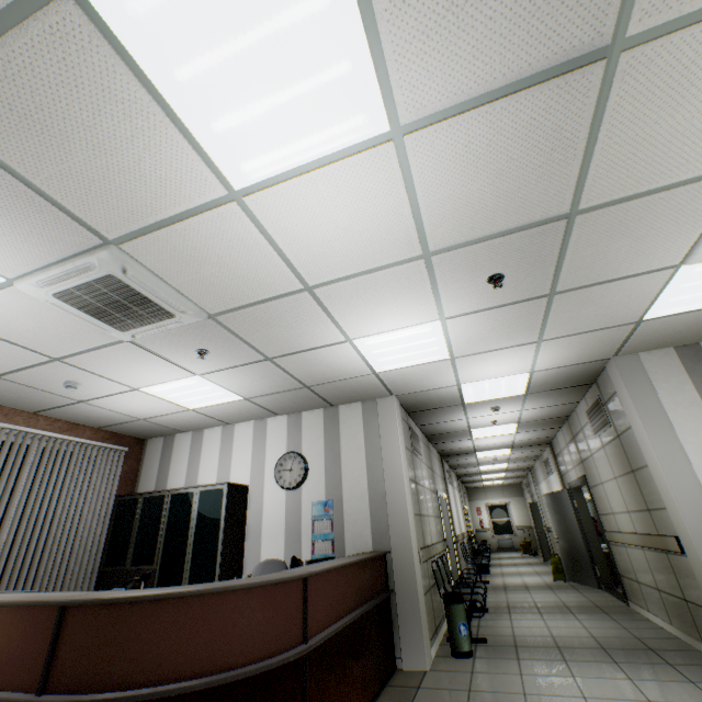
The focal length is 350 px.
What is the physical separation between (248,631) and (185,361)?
2758 millimetres

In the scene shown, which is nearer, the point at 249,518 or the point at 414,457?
the point at 249,518

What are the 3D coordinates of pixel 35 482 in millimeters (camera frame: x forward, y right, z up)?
(4984, -4478, -1861)

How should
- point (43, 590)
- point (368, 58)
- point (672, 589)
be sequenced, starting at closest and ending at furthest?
1. point (368, 58)
2. point (672, 589)
3. point (43, 590)

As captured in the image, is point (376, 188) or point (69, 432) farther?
point (69, 432)

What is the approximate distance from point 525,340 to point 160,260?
3.77 m

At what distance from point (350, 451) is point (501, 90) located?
4673 mm

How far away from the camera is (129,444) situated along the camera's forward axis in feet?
21.5

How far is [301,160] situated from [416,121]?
641 millimetres

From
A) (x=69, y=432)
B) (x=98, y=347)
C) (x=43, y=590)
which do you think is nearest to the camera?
(x=98, y=347)

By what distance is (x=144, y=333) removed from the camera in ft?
11.0

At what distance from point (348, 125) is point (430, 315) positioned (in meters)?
2.01

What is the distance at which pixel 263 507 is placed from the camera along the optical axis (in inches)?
215

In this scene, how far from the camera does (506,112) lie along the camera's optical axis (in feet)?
5.85

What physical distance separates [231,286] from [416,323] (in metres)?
1.79

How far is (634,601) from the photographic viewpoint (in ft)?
19.2

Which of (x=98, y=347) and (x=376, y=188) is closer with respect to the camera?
(x=376, y=188)

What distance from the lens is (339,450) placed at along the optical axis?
5.44 m

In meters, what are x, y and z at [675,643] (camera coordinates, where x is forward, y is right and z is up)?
(4.29, 3.96, -3.57)

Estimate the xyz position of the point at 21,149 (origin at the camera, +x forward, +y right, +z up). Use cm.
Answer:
(180, -169, 103)

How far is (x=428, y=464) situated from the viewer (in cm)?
765

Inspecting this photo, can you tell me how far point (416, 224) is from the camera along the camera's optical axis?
2.42 metres

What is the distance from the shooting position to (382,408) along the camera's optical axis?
545cm
